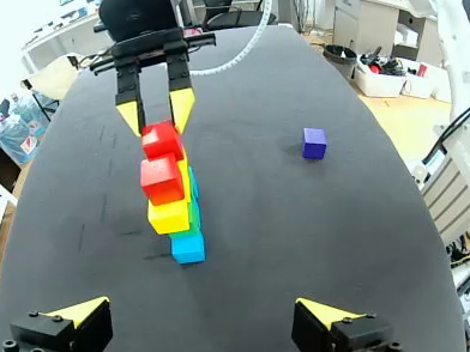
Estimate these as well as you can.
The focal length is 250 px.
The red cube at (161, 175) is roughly 1.3 inches across.
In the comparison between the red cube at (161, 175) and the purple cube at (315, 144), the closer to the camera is the red cube.
